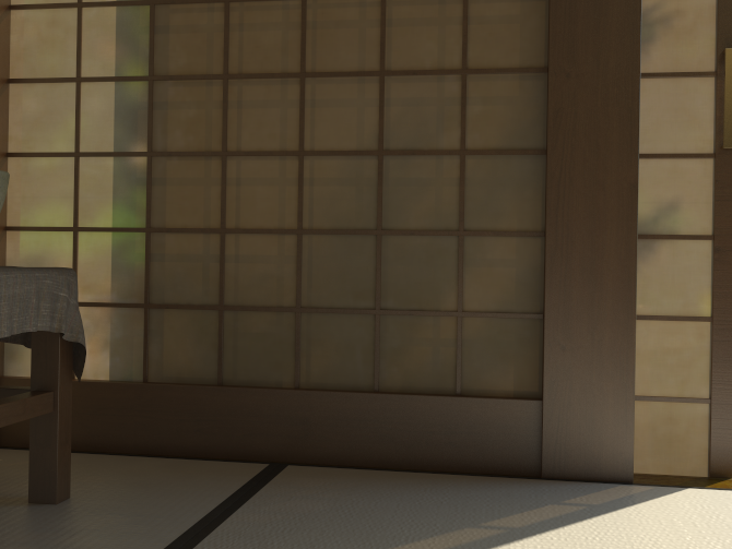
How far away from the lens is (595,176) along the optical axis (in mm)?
2862

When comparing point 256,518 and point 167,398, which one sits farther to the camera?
point 167,398

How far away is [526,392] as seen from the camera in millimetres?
2984

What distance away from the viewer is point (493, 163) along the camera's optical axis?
300 centimetres

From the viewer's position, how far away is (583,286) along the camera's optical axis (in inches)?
113

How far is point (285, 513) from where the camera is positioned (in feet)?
7.77

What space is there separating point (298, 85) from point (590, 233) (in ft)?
3.34

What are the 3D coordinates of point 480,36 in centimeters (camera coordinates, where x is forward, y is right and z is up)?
(300, 35, 73)

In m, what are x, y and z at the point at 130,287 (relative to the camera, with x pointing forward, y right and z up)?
(3.17, -0.78, -0.04)

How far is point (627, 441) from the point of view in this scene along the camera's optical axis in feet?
9.35

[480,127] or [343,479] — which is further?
[480,127]

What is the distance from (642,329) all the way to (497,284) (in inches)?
18.7

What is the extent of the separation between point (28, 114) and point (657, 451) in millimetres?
2313

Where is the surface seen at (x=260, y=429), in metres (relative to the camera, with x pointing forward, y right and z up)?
(3.05, -0.33, -0.49)

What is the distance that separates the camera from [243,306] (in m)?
3.11

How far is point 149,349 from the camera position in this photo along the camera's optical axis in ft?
10.4

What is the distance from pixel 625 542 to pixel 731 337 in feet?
3.40

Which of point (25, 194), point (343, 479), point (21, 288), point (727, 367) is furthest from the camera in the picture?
point (25, 194)

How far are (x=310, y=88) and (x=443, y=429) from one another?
115cm

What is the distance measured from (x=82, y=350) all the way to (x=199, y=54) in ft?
3.79

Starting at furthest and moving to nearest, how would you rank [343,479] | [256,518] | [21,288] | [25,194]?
[25,194] > [343,479] > [256,518] > [21,288]

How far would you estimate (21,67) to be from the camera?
322 cm

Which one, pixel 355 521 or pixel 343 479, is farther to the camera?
pixel 343 479
